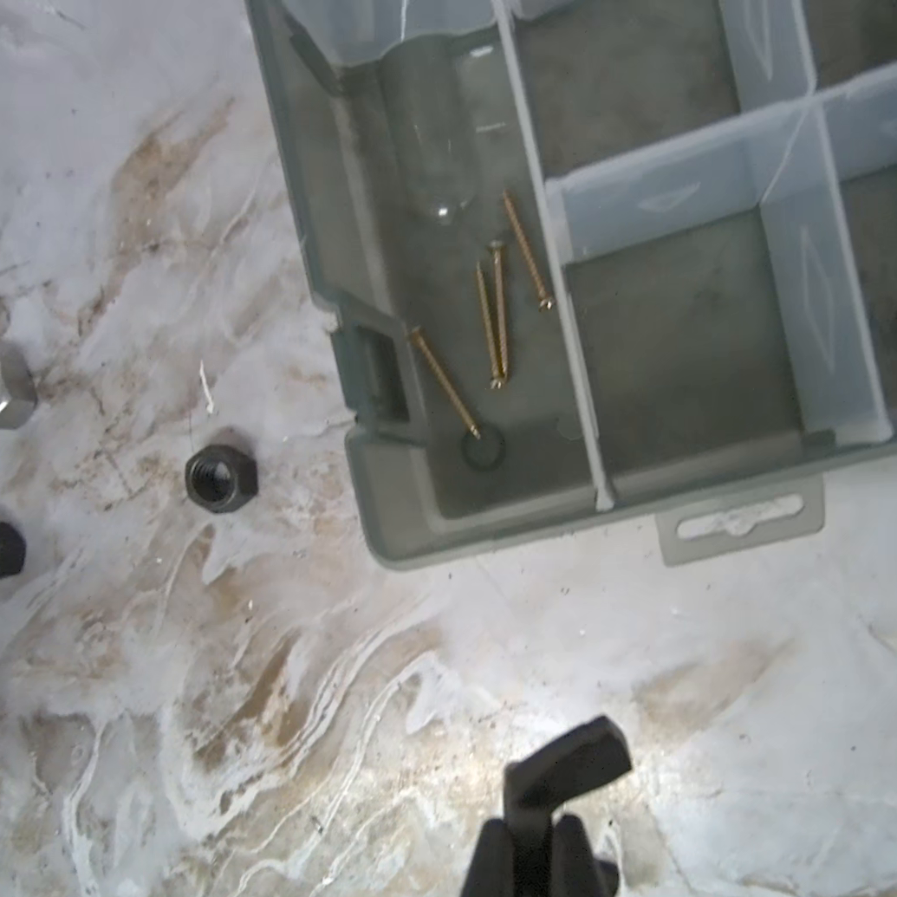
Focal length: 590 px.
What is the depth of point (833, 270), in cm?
13.7
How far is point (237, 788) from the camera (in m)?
0.228
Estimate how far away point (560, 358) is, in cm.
19.4
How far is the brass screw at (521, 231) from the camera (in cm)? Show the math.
True span ≈ 4.0 cm
Opposite edges: (506, 189), (549, 309)
Span in pixels = √((549 − 506)² + (309 − 189)²) = 127 px
Depth = focal length × true span ÷ span in pixels = 590 × 4.0 ÷ 127 = 18.6 cm
